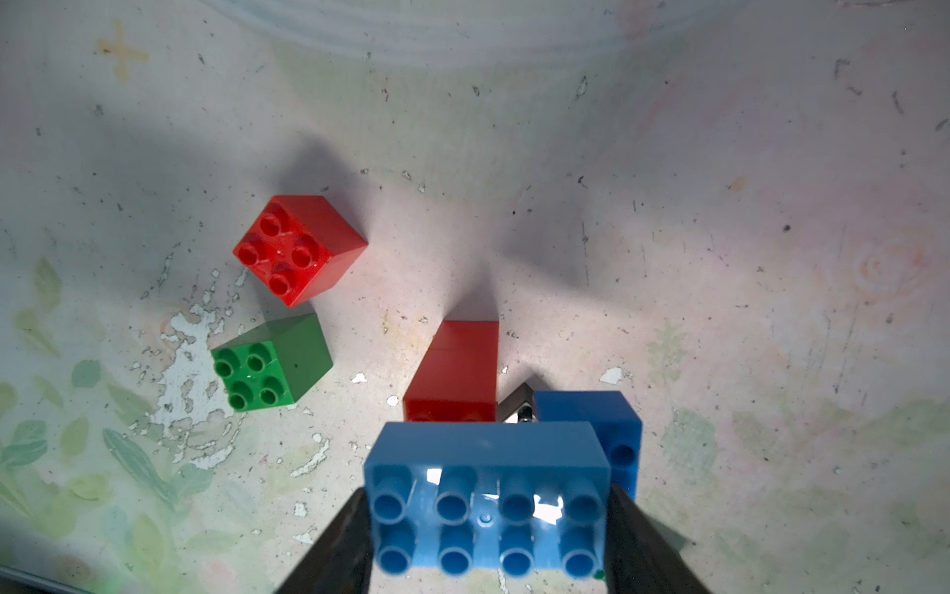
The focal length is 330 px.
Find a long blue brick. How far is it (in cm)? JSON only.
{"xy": [490, 496], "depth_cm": 7.7}
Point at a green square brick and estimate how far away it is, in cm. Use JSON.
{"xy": [272, 364], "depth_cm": 15.6}
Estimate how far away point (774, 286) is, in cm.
17.4
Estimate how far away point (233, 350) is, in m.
0.154
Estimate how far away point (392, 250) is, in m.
0.182
